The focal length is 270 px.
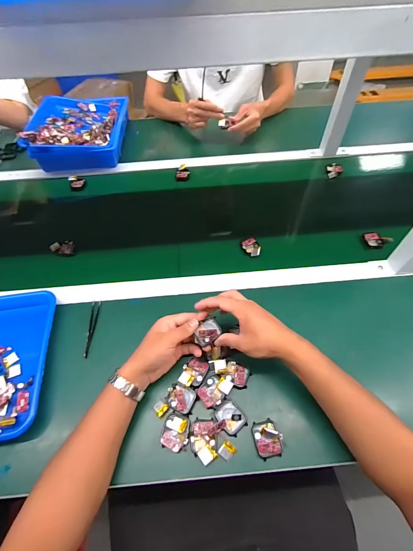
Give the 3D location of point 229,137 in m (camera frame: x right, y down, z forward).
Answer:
(0.078, -0.472, 0.927)

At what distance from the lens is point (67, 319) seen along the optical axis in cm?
49.6

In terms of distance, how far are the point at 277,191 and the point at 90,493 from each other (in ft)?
3.830

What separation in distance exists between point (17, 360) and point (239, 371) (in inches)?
14.91

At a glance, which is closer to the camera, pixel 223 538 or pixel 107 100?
pixel 223 538

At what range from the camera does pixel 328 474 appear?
1.869 feet

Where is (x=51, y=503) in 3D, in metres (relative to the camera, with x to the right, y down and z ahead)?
(-0.179, 0.263, 0.313)

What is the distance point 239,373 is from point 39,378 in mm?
317

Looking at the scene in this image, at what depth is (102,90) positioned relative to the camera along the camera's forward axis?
208.0 centimetres

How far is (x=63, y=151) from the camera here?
2.435 feet

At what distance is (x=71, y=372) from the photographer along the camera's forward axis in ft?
1.573

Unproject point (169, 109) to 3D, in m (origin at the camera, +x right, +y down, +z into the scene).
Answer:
(-0.127, -0.574, 0.936)

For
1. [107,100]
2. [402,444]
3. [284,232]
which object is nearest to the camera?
[402,444]

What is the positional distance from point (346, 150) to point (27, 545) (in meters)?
1.027

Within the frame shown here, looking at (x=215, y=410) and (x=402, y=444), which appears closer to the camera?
(x=402, y=444)

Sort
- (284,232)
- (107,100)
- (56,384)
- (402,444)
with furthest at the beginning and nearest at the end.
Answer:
(284,232) → (107,100) → (56,384) → (402,444)

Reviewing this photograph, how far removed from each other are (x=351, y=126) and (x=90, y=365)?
2.249 meters

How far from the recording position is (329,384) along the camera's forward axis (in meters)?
0.351

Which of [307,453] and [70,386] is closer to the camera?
[307,453]

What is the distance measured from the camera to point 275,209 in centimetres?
125.9

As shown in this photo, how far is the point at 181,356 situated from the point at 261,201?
100.2 centimetres

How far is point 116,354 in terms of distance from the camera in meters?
0.546

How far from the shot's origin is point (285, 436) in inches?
15.70
